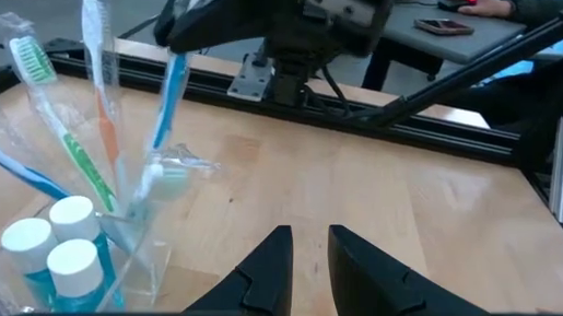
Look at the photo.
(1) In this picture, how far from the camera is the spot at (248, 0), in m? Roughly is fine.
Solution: Approx. 0.20 m
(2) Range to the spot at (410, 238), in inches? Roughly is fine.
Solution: Approx. 14 in
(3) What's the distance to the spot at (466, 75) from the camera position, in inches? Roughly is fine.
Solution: Approx. 18 in
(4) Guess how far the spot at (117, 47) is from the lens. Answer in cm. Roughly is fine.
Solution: Approx. 62 cm
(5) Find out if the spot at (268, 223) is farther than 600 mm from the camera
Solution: Nope
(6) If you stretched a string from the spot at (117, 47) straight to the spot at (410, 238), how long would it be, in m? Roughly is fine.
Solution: Approx. 0.56 m
